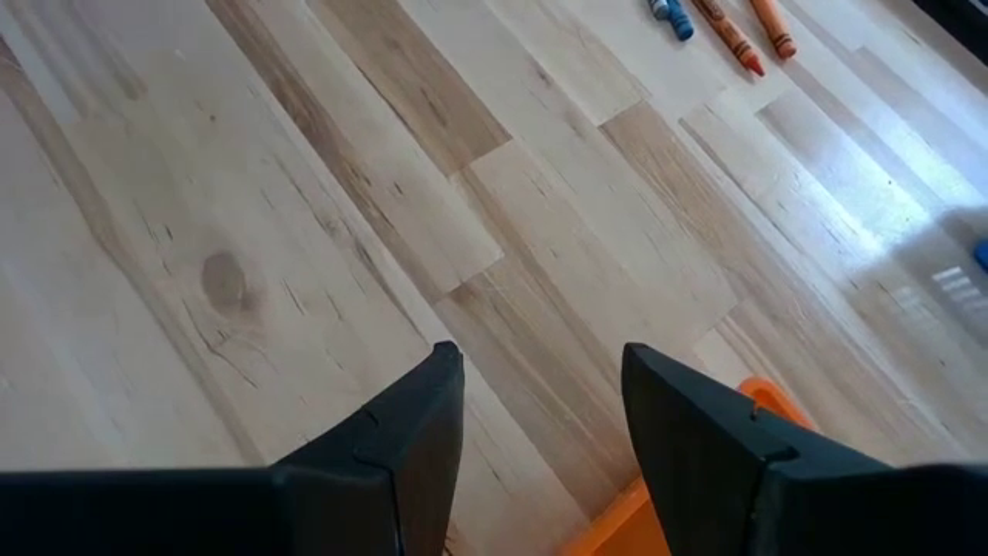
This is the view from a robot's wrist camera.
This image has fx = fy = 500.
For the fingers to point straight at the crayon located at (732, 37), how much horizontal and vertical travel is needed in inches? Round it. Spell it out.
Right by five inches / up by three inches
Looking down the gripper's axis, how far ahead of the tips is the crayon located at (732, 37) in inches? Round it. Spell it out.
Ten inches
